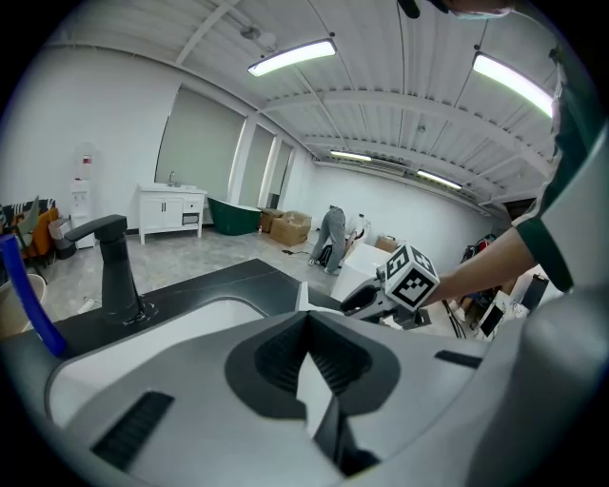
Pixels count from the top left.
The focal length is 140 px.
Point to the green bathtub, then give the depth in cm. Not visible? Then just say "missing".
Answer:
(233, 217), 244 centimeters
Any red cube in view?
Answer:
Nope.
